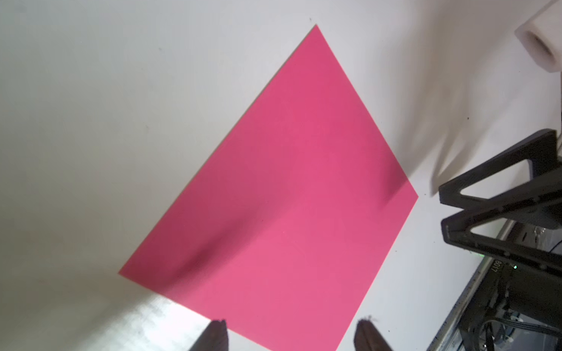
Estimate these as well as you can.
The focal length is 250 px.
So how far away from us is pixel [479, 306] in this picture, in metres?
0.261 m
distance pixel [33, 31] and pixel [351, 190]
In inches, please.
6.1 in
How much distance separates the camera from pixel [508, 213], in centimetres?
14.7 cm
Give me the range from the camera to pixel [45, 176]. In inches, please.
3.6 in
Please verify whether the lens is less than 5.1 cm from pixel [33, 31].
Nope
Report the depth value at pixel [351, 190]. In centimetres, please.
16.2 cm
